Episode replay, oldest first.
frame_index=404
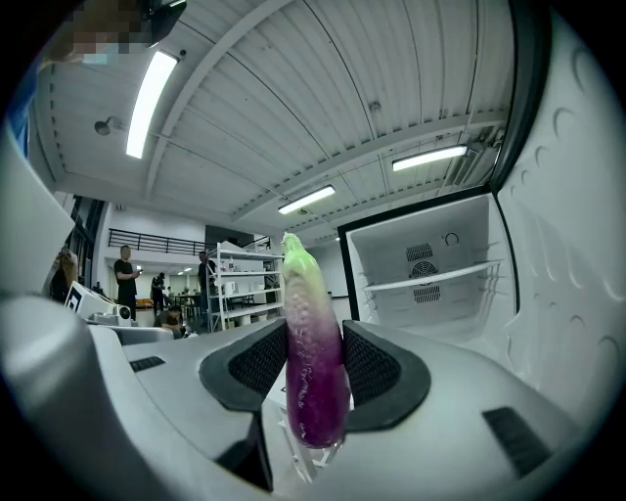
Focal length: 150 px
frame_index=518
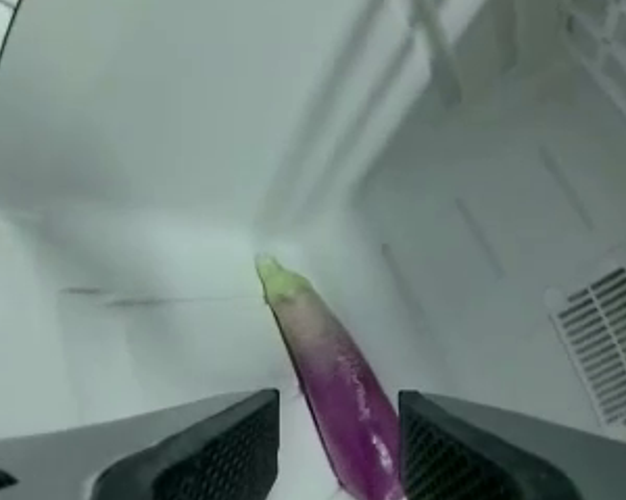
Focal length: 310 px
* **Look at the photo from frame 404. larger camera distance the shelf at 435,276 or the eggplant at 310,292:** The shelf
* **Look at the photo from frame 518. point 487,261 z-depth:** 0.2 metres
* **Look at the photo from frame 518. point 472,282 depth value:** 0.2 metres
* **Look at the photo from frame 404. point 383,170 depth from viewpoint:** 2.5 metres
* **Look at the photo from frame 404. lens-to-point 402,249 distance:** 0.5 metres
